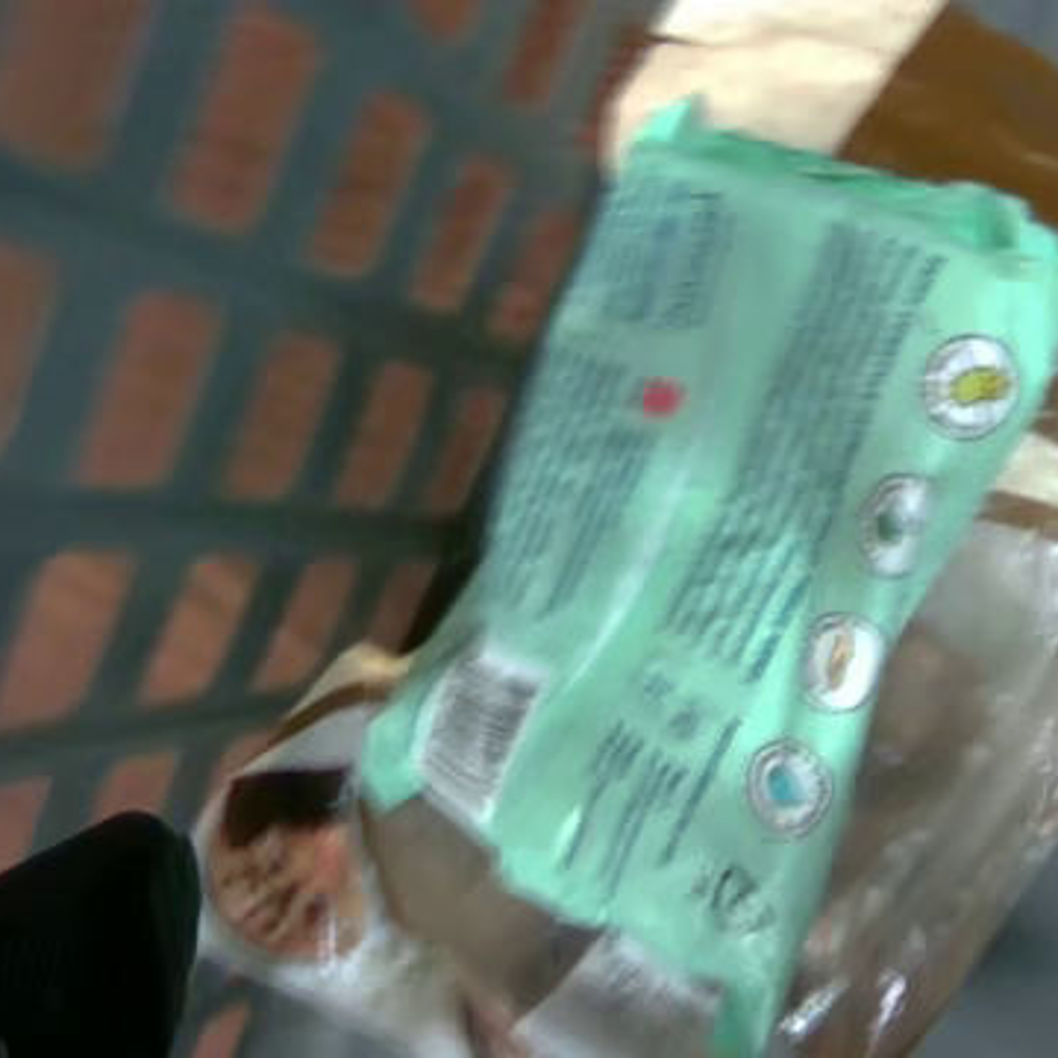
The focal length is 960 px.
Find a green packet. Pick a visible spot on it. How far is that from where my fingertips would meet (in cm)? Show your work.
Where the fingertips would meet: at (636, 868), depth ≈ 9.5 cm
Green packet: at (824, 307), depth ≈ 12.5 cm
Forward = object depth - fingertip depth = 12.5 - 9.5 = 3.0 cm
Right of the fingertips ≈ 2.4 cm
Down from the fingertips ≈ -6.3 cm
Straight-line distance = √(forward² + right² + down²) = √(3.0² + 2.4² + (-6.3)²) = 7.4 cm
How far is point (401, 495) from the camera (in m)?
0.169
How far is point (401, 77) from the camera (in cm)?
12.9
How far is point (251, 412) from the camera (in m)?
0.133
